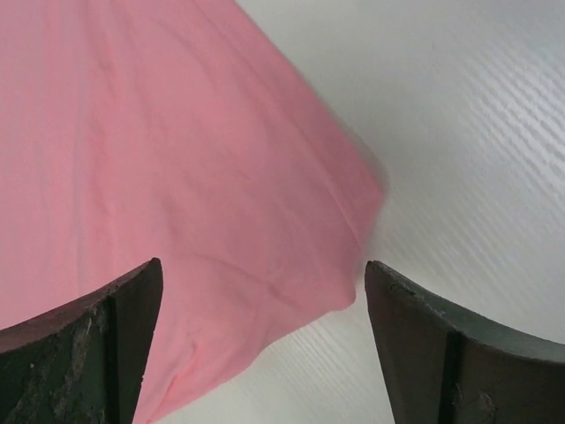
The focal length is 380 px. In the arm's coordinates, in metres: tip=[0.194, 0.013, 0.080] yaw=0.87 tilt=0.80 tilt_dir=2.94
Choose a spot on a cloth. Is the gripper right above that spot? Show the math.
Cloth: pixel (120, 137)
Spot straight below the gripper: (320, 231)
Offset right in the picture ≈ -0.145 m
Offset up in the picture ≈ 0.051 m
Picture right, in the arm's axes = (cos(yaw), sin(yaw)) = (cos(0.87), sin(0.87)) = (0.645, 0.764)
Picture up, in the arm's axes = (-sin(yaw), cos(yaw)) = (-0.764, 0.645)
Move = offset right × picture right + offset up × picture up = -0.145 × (0.645, 0.764) + 0.051 × (-0.764, 0.645) = (-0.132, -0.078) m
Goal = tip + move = (0.194, 0.013) + (-0.132, -0.078) = (0.062, -0.065) m
Length of the move = √((-0.132)² + (-0.078)²) = 0.153 m
Lined up (within 0.02 m)? 0.153 ≥ 0.02, so no
